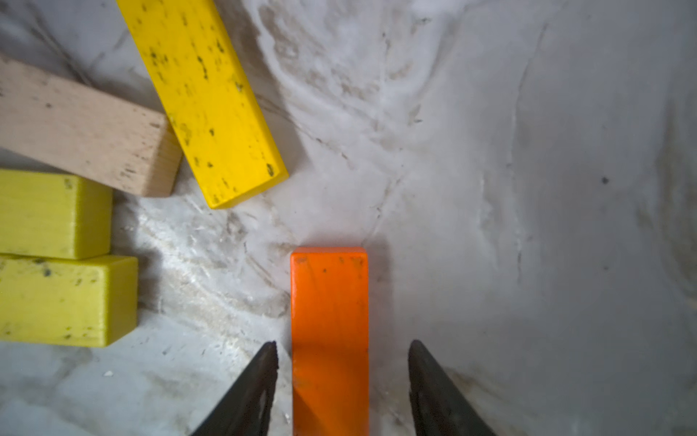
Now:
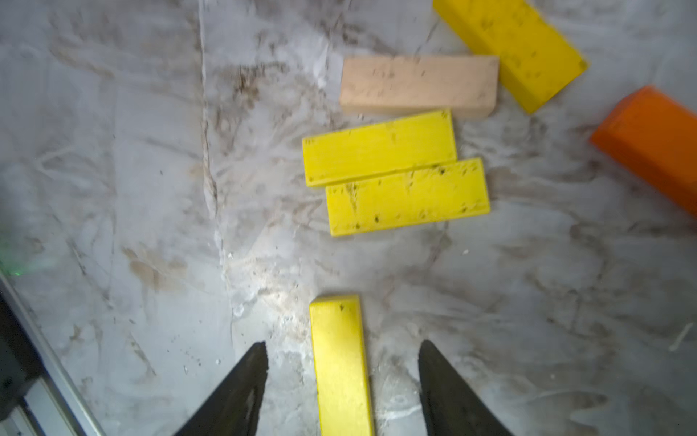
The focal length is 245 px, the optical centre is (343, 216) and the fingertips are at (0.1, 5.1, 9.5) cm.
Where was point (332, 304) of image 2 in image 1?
out of view
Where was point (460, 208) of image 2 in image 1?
[63, 333]
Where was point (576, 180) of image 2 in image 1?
[264, 312]
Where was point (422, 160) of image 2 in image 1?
[22, 245]
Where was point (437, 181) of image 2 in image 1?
[37, 285]
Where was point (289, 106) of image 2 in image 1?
out of view
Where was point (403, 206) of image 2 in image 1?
out of view
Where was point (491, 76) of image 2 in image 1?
[148, 144]
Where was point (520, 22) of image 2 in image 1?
[209, 76]
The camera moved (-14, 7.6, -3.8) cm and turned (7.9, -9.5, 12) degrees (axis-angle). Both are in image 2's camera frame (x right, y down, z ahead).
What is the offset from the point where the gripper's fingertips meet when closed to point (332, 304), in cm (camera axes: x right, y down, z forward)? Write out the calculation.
Match in image 1: out of view, so can't triangulate
Estimated depth ~ 14.3 cm
Right of the camera ~ -0.6 cm
Down from the camera ~ 4.8 cm
From the fingertips = (right, down, depth) - fingertips = (-0.6, 4.8, 14.3) - (0.1, 5.1, 9.5) = (-0.7, -0.3, 4.8) cm
If I closed now, would that point be between the fingertips? no
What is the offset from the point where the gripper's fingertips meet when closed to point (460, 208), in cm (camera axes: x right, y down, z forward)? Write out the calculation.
Match in image 1: (63, 333)
Lens distortion: small
With the camera's turn undone = (63, 333) rotated by (-7.9, 9.5, -12) degrees = (153, 405)
Disparity in x = 153 - 460 = -307 px
Pixels from centre = 153 - 343 = -190 px
Depth = (focal length * move right - pixels from centre * move ahead) / disparity = (245 * (-14) - (-190) * (-3.8)) / (-307) = (-3430 - 722) / (-307) = -4152 / (-307) = 13.5 cm
Right of the camera = (x - centre x) * depth / focal length = (460 - 343) * 13.5 / 245 = 6.4 cm
Down from the camera = (y - centre y) * depth / focal length = (208 - 216) * 13.5 / 245 = -0.4 cm
From the fingertips = (right, down, depth) - fingertips = (6.4, -0.4, 13.5) - (0.1, 5.1, 9.5) = (6.3, -5.5, 4.0) cm
If I closed now, would that point be between the fingertips? no
